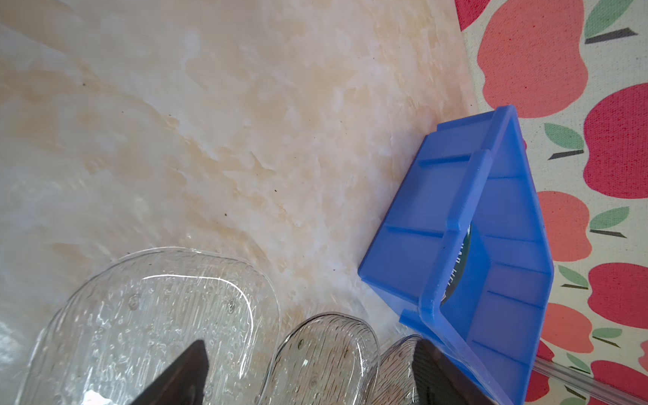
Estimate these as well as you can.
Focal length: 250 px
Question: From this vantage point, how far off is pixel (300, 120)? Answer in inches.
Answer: 9.1 in

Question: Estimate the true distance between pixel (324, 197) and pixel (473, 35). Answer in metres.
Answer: 0.408 m

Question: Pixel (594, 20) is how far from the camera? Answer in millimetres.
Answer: 361 mm

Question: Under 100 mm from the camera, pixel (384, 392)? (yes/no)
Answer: No

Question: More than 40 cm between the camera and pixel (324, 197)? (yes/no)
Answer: No

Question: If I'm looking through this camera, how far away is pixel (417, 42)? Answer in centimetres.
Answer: 34.2 cm

